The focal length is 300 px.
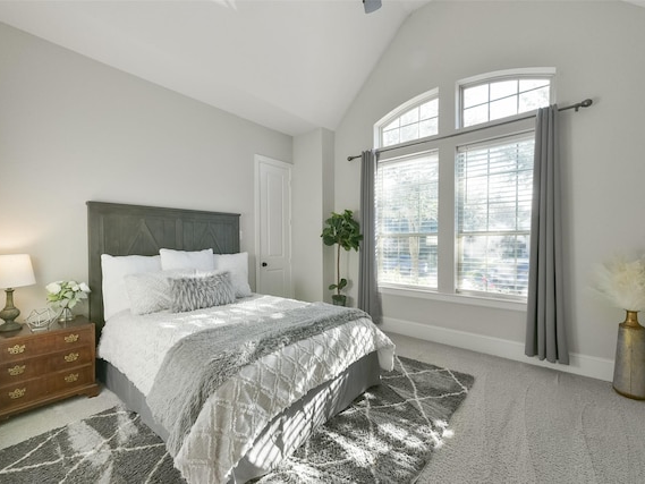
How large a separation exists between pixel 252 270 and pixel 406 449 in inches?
113

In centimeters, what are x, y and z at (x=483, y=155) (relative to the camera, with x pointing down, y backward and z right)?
(-94, -340, 175)

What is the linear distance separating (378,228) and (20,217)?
3730 millimetres

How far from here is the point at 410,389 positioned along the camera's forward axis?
100 inches

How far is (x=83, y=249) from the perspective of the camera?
2.67 meters

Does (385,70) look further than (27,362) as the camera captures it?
Yes

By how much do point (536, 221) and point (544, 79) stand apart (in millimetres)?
1452

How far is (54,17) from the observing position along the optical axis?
2251mm

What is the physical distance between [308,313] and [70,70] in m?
3.01

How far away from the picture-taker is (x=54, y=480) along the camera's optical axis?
1522mm

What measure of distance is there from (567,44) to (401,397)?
3.51m

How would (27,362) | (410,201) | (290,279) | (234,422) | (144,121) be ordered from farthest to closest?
(290,279) → (410,201) → (144,121) → (27,362) → (234,422)

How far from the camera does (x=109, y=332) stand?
7.71 feet

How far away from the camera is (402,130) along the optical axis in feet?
13.4

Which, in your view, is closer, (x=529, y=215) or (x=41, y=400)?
(x=41, y=400)

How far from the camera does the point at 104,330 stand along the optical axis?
2.42 m

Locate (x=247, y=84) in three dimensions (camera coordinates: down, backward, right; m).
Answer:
(-1.70, -3.26, -0.81)

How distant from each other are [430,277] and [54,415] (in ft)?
12.3

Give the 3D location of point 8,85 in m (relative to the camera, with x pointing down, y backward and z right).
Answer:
(-1.25, -2.32, -2.50)

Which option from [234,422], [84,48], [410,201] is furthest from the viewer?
[410,201]

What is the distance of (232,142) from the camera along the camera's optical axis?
392cm

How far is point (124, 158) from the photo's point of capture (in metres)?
2.94

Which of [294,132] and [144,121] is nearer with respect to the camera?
[144,121]
